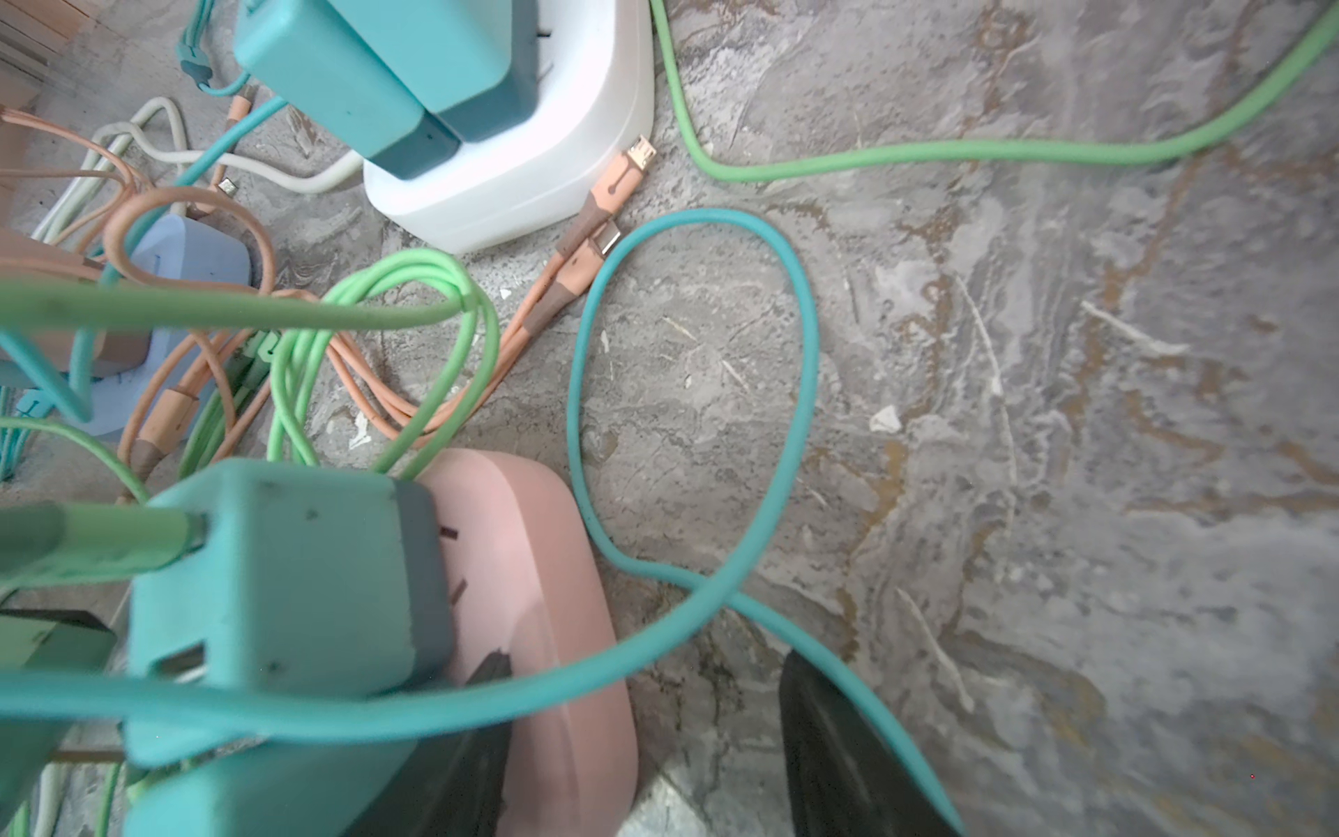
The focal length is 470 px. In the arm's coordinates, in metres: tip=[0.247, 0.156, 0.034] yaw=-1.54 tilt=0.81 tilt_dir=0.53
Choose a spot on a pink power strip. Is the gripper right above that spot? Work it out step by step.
Pink power strip: at (527, 594)
Where the gripper would land: (676, 647)
Error right in the image ≈ -0.021 m
Error up in the image ≈ 0.015 m
Image right, in the arm's axes = (cos(yaw), sin(yaw)) = (cos(-1.54), sin(-1.54)) = (0.031, -1.000)
Image up, in the arm's axes = (-sin(yaw), cos(yaw)) = (1.000, 0.031)
Move = error right × image right + error up × image up = -0.021 × (0.031, -1.000) + 0.015 × (1.000, 0.031) = (0.014, 0.021) m
New position = tip + move = (0.247, 0.156) + (0.014, 0.021) = (0.261, 0.177) m
Distance to move = √(0.014² + 0.021²) = 0.025 m
Lined up (within 0.02 m)? 0.025 ≥ 0.02, so no
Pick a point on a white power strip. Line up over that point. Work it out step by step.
White power strip: at (513, 184)
Where the gripper would land: (676, 647)
Error right in the image ≈ -0.036 m
Error up in the image ≈ 0.116 m
Image right, in the arm's axes = (cos(yaw), sin(yaw)) = (cos(-1.54), sin(-1.54)) = (0.031, -1.000)
Image up, in the arm's axes = (-sin(yaw), cos(yaw)) = (1.000, 0.031)
Move = error right × image right + error up × image up = -0.036 × (0.031, -1.000) + 0.116 × (1.000, 0.031) = (0.115, 0.040) m
New position = tip + move = (0.247, 0.156) + (0.115, 0.040) = (0.362, 0.196) m
Distance to move = √(0.115² + 0.040²) = 0.122 m
Lined up before the move (within 0.02 m)? 0.122 ≥ 0.02, so no
